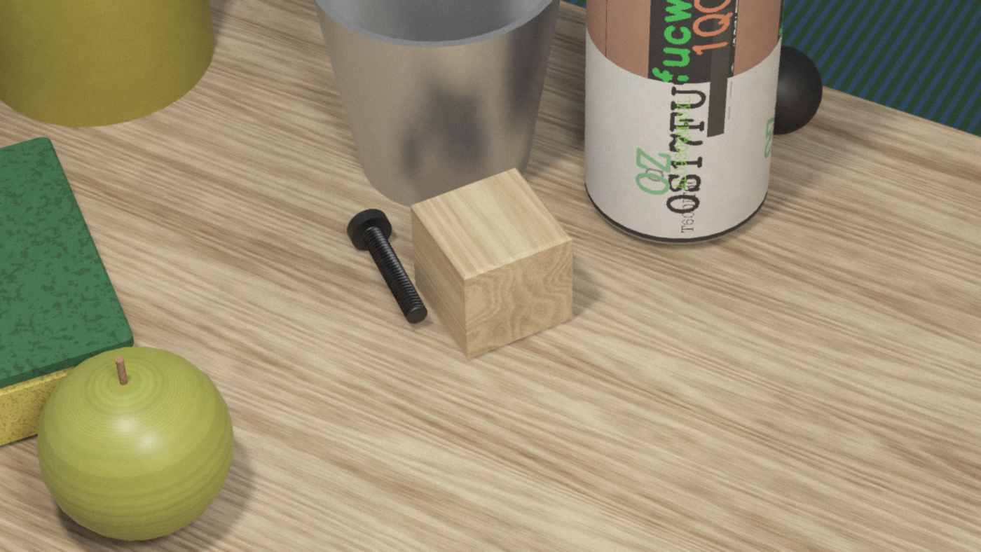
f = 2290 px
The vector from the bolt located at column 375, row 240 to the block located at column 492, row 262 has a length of 2.6 inches.
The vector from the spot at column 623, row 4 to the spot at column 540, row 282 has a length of 3.8 inches.
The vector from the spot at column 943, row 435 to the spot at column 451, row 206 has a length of 7.0 inches.
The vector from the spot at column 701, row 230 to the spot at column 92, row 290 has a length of 8.3 inches.
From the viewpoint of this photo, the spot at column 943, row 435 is 29.2 inches away.
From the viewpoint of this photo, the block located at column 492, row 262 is 29.4 inches away.
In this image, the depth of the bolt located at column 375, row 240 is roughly 31.3 inches.
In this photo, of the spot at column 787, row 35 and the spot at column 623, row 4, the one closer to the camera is the spot at column 623, row 4.
